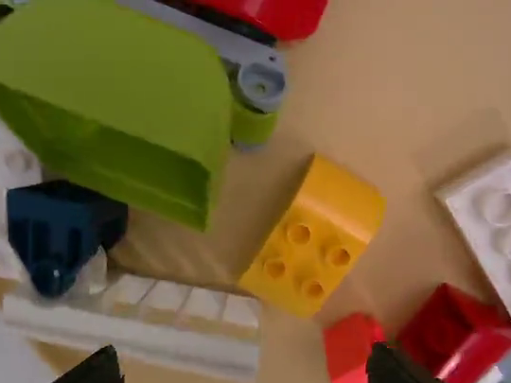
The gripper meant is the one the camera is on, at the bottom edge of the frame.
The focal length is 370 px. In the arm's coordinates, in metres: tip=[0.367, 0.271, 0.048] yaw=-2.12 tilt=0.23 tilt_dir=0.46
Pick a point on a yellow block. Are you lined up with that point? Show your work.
Yellow block: pixel (315, 236)
Going straight down, the gripper lands at: (269, 280)
Error right in the picture ≈ 0.016 m
Error up in the picture ≈ 0.018 m
Picture right, in the arm's axes = (cos(yaw), sin(yaw)) = (cos(-2.12), sin(-2.12)) = (-0.522, -0.853)
Picture up, in the arm's axes = (-sin(yaw), cos(yaw)) = (0.853, -0.522)
Move = error right × picture right + error up × picture up = 0.016 × (-0.522, -0.853) + 0.018 × (0.853, -0.522) = (0.007, -0.023) m
Goal = tip + move = (0.367, 0.271) + (0.007, -0.023) = (0.374, 0.248) m
Length of the move = √(0.007² + (-0.023)²) = 0.024 m
Lined up (within 0.02 m)? 0.024 ≥ 0.02, so no
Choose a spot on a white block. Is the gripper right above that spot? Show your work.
White block: pixel (137, 326)
Going straight down, the gripper lands at: (269, 280)
Error right in the picture ≈ -0.044 m
Error up in the picture ≈ -0.012 m
Picture right, in the arm's axes = (cos(yaw), sin(yaw)) = (cos(-2.12), sin(-2.12)) = (-0.522, -0.853)
Picture up, in the arm's axes = (-sin(yaw), cos(yaw)) = (0.853, -0.522)
Move = error right × picture right + error up × picture up = -0.044 × (-0.522, -0.853) + (-0.012) × (0.853, -0.522) = (0.013, 0.044) m
Goal = tip + move = (0.367, 0.271) + (0.013, 0.044) = (0.380, 0.315) m
Length of the move = √(0.013² + 0.044²) = 0.046 m
Lined up (within 0.02 m)? 0.046 ≥ 0.02, so no
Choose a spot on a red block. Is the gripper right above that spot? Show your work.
Red block: pixel (349, 356)
Going straight down, the gripper lands at: (269, 280)
Error right in the picture ≈ 0.032 m
Error up in the picture ≈ -0.032 m
Picture right, in the arm's axes = (cos(yaw), sin(yaw)) = (cos(-2.12), sin(-2.12)) = (-0.522, -0.853)
Picture up, in the arm's axes = (-sin(yaw), cos(yaw)) = (0.853, -0.522)
Move = error right × picture right + error up × picture up = 0.032 × (-0.522, -0.853) + (-0.032) × (0.853, -0.522) = (-0.044, -0.011) m
Goal = tip + move = (0.367, 0.271) + (-0.044, -0.011) = (0.323, 0.260) m
Length of the move = √((-0.044)² + (-0.011)²) = 0.045 m
Lined up (within 0.02 m)? 0.045 ≥ 0.02, so no
